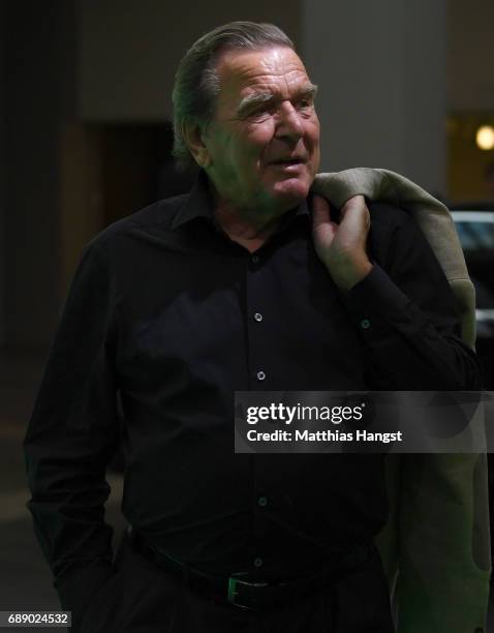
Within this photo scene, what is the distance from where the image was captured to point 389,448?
8.11ft

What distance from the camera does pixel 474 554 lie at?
2.53 m

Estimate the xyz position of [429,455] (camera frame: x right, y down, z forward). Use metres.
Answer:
(0.31, 0.23, 2.50)

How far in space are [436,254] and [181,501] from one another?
59 centimetres

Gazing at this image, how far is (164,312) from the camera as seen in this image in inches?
95.7

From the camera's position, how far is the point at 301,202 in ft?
8.04

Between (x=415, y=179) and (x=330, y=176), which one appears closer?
(x=330, y=176)

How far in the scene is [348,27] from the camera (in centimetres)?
931

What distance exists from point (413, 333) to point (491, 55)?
14025mm

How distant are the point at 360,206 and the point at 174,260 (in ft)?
1.06

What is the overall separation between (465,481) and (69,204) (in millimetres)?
16061

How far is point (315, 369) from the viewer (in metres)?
2.37

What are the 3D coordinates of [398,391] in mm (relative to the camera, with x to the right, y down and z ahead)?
(243, 120, 2381)

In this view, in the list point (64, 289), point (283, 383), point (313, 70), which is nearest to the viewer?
point (283, 383)

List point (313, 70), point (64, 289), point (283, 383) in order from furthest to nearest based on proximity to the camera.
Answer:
point (64, 289), point (313, 70), point (283, 383)

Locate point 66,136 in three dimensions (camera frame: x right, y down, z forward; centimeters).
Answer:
(-220, -220, 1809)

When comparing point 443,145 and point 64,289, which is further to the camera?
point 64,289

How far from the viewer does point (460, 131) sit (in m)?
16.8

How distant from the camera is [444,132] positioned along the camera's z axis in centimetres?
986

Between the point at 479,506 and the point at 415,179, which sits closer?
the point at 479,506

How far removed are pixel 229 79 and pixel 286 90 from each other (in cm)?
10

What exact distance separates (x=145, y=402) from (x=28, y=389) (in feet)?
36.5

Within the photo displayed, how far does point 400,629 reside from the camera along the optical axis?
2.58m
